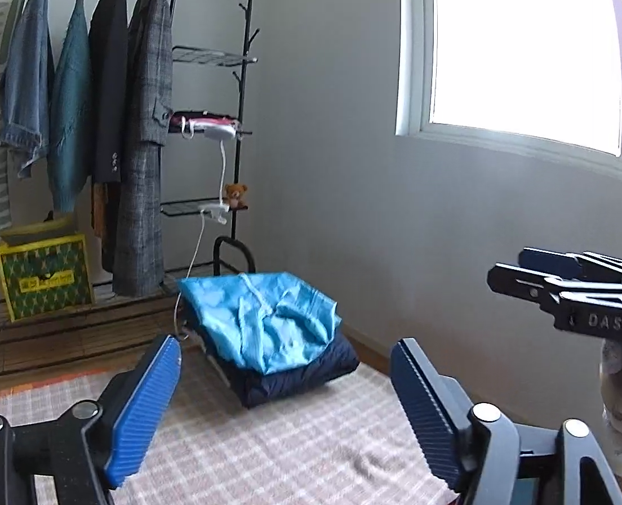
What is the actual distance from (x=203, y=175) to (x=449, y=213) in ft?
3.55

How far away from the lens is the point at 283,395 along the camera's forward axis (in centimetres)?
62.1

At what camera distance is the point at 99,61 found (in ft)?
2.32

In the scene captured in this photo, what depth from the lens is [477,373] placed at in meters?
1.10

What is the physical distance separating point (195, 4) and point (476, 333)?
1.81 metres

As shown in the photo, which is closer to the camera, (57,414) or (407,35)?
(57,414)

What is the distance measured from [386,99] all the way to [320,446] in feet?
3.76

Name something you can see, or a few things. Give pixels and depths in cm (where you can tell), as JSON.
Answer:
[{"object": "bright window", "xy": [523, 19]}, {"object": "pink checked cloth", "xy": [224, 487], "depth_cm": 43.0}, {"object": "folded dark navy garment", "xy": [297, 377], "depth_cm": 61.8}, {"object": "folded light blue garment", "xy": [266, 317], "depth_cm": 68.3}]

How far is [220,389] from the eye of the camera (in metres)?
0.66

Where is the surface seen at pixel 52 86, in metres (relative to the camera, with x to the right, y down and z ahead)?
(-0.689, -0.455, 0.662)

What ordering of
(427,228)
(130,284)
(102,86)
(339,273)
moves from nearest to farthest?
(102,86) → (130,284) → (427,228) → (339,273)

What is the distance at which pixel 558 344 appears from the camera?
0.88m

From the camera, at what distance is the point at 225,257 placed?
5.177 feet

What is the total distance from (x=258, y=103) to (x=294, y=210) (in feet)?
2.00

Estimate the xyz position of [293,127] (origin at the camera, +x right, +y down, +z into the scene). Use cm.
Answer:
(-7.7, -58.6, 155.0)

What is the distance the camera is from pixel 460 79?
3.498ft

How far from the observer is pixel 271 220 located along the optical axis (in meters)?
1.77
